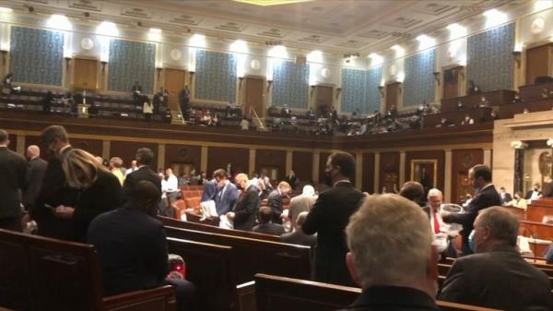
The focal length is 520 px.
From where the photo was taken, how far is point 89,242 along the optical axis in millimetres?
3131

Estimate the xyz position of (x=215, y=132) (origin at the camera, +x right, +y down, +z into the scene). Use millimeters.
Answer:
(-2420, -910, 20625)

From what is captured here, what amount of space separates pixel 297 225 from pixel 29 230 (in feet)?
8.63

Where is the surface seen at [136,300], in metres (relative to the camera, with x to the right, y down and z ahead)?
(-0.77, 0.80, 2.88)

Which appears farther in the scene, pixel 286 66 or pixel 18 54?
pixel 286 66

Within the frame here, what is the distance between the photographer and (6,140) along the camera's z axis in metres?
4.69

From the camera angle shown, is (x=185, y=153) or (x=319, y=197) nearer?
(x=319, y=197)

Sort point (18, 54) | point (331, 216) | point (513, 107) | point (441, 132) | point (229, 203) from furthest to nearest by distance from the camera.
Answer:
point (18, 54) > point (441, 132) > point (513, 107) > point (229, 203) > point (331, 216)

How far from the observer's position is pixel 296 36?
25.0 metres

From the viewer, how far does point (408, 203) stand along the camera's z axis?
1.40 metres

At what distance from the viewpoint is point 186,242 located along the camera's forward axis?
3.80m

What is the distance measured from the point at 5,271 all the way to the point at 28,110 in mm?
15987

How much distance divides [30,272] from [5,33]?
2136cm

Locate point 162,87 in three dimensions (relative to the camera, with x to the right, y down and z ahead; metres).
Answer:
(-5.24, -3.14, 24.03)

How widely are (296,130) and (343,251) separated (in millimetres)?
19147

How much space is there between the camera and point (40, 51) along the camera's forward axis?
21859mm

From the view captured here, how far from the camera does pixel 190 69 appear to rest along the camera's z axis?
24547mm

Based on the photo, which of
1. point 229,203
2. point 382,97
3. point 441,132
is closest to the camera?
point 229,203

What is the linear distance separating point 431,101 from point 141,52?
13.1m

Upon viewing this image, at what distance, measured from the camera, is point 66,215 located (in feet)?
11.7

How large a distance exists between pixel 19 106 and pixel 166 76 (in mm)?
7233

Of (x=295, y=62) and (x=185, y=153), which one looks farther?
(x=295, y=62)

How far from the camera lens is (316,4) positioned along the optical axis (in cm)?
2070
